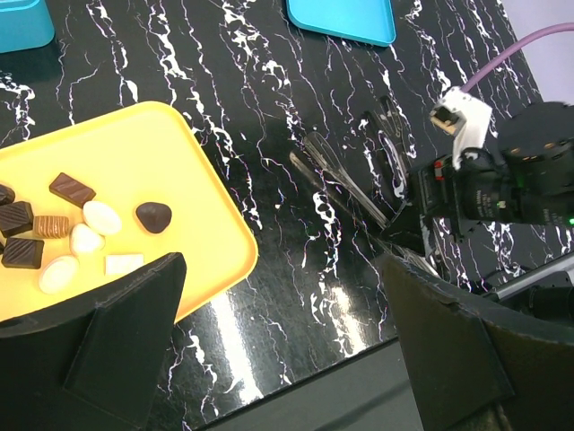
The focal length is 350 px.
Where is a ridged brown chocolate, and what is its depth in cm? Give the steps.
Position in the image: (22, 253)
Opposite edges: (21, 268), (24, 239)
Apparent span = √((24 − 21)² + (268 − 239)²) = 29 px
Real span ≈ 2.5 cm
Depth = focal length × real span ÷ apparent span = 350 × 2.5 ÷ 29 = 30.2 cm
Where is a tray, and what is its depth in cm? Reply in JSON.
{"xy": [365, 21], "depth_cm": 55.2}
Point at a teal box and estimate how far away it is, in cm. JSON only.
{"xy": [27, 27], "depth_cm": 34.2}
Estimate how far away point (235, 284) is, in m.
0.38
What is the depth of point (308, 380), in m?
0.39
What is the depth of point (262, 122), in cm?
44.3
